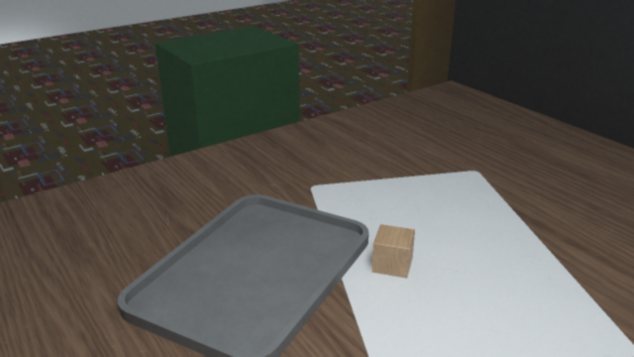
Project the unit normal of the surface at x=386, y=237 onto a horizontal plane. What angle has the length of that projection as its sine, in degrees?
0°

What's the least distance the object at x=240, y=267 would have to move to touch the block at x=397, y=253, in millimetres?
19 mm

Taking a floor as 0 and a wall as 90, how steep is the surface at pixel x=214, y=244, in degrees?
0°

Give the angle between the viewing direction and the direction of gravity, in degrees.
62°

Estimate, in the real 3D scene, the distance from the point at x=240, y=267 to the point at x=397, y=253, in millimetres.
194 mm

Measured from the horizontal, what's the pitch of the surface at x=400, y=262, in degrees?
90°

